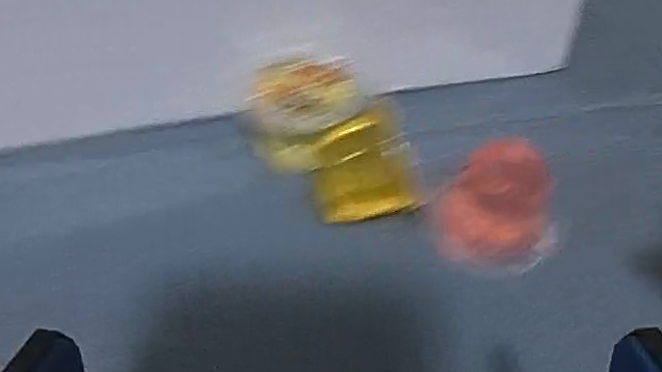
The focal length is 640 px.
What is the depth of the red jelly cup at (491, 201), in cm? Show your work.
Real size ≈ 4.3 cm
Opposite edges: (491, 141), (491, 265)
Size in pixels = 265 − 141 = 124 px
Distance from the camera = focal length × real size / size in pixels = 640 × 4.3 / 124 = 22.2 cm
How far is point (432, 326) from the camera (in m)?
0.196
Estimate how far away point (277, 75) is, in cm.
23.4
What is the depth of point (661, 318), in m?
0.200
